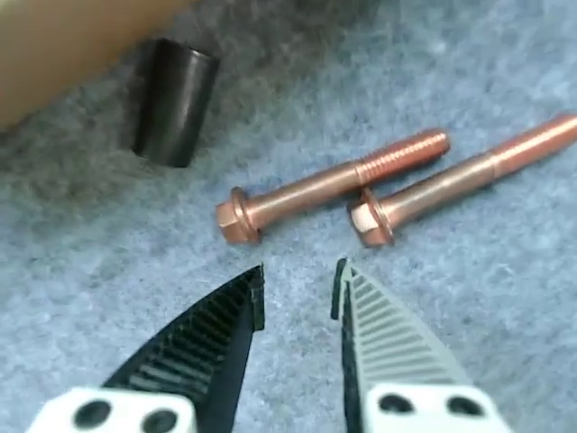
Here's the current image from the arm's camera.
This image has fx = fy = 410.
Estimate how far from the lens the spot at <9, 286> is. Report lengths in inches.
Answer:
5.7 in.
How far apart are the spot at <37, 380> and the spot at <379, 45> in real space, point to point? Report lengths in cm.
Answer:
17.2 cm.
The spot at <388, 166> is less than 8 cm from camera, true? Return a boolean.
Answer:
False
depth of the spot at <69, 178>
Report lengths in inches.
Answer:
5.3 in.
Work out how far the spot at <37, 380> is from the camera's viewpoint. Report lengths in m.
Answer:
0.158 m.
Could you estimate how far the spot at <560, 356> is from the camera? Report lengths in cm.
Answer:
14.8 cm.
